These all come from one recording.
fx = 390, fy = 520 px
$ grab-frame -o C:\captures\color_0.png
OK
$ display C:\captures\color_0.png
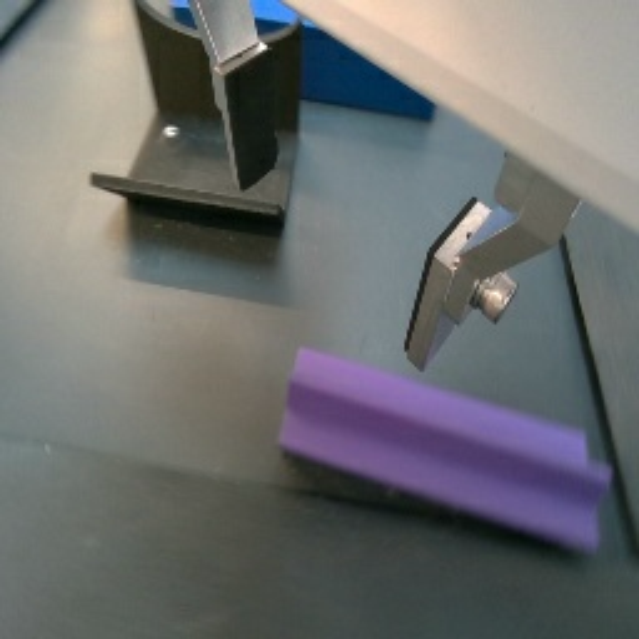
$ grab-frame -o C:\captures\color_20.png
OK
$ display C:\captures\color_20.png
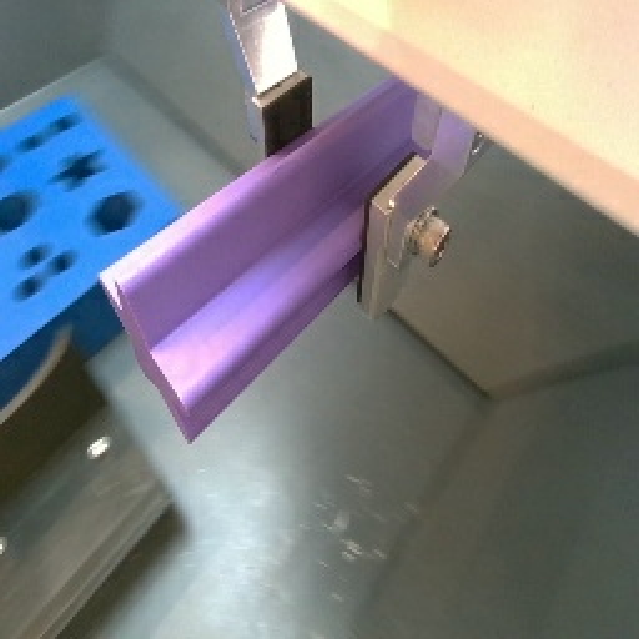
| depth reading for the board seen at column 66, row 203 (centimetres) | 35 |
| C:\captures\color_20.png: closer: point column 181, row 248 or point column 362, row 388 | point column 181, row 248 |
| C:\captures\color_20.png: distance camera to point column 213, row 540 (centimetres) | 26 |
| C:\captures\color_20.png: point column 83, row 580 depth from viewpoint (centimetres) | 23 |
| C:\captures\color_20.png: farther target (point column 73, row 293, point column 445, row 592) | point column 73, row 293 |
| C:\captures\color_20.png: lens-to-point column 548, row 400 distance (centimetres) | 26 |
